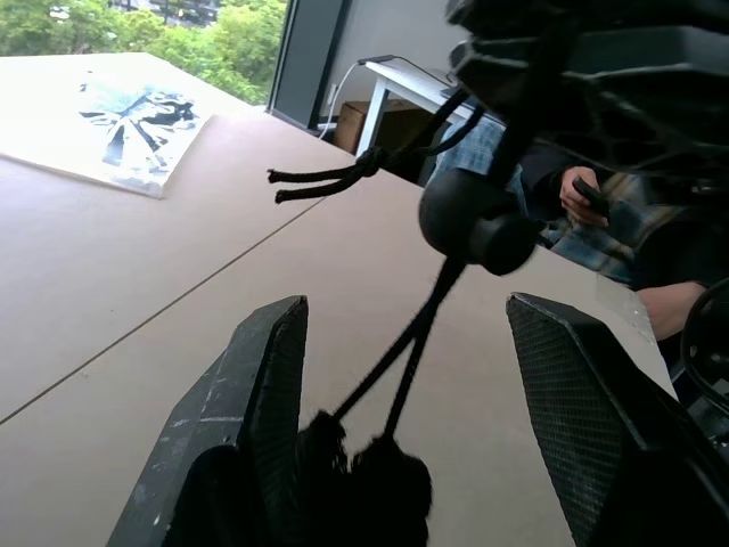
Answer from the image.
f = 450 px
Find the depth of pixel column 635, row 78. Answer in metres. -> Close to 0.078 m.
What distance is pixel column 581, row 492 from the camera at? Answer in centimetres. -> Around 7.1 cm.
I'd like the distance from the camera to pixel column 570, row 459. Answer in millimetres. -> 75 mm, roughly.
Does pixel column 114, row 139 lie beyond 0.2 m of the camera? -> Yes
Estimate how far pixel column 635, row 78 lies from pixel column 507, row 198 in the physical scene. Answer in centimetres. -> It's about 3.4 cm.
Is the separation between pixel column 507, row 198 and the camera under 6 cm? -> No
